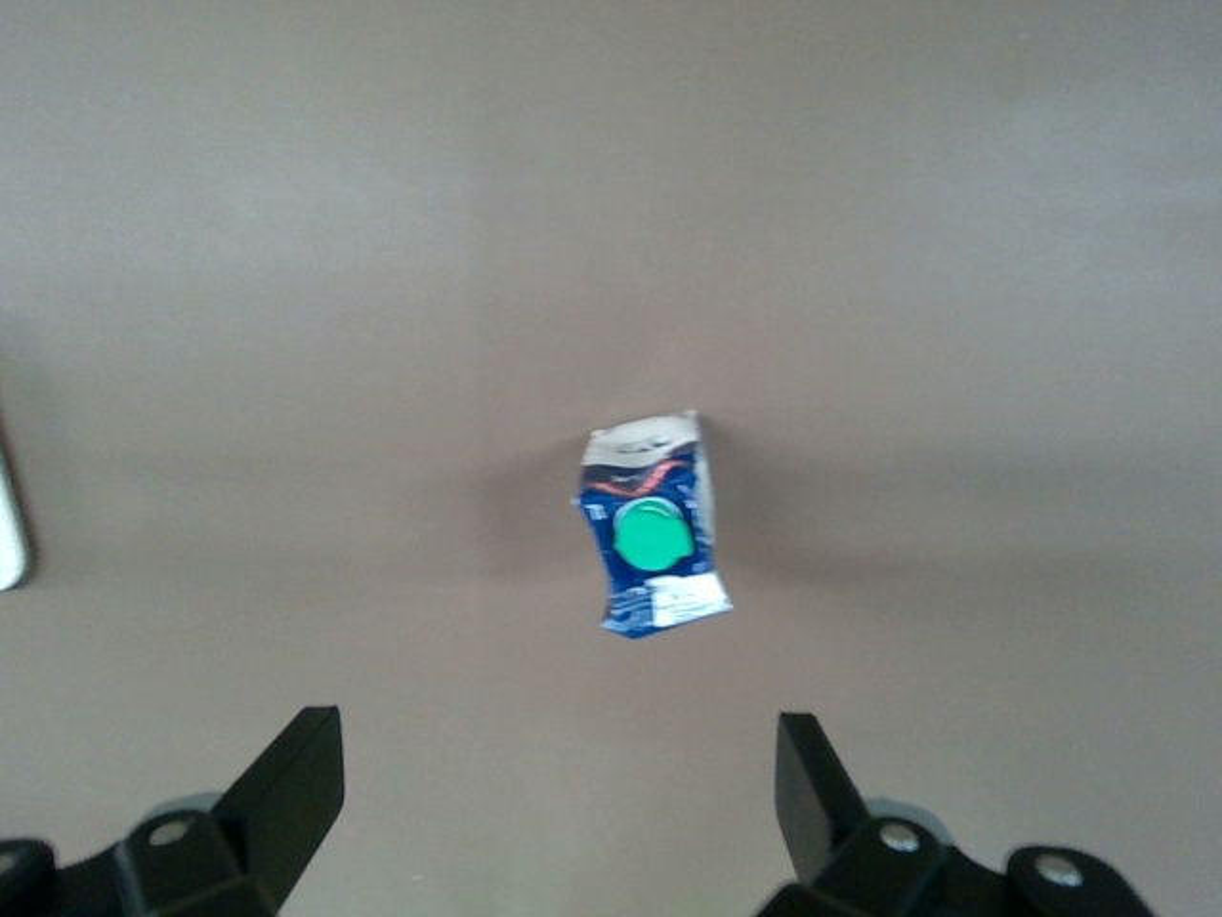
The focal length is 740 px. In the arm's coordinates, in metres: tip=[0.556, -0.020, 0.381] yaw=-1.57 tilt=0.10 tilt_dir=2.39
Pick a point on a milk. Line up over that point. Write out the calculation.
Milk: pixel (653, 526)
Where the gripper would land: (617, 509)
Gap right in the image ≈ 0.017 m
Gap up in the image ≈ -0.006 m
Image right, in the arm's axes = (cos(yaw), sin(yaw)) = (cos(-1.57), sin(-1.57)) = (0.001, -1.000)
Image up, in the arm's axes = (-sin(yaw), cos(yaw)) = (1.000, 0.001)
Move = gap right × image right + gap up × image up = 0.017 × (0.001, -1.000) + (-0.006) × (1.000, 0.001) = (-0.006, -0.017) m
New position = tip + move = (0.556, -0.020) + (-0.006, -0.017) = (0.550, -0.037) m
Distance to move = √((-0.006)² + (-0.017)²) = 0.018 m
Lined up before moving (within 0.02 m)? 0.018 < 0.02, so yes
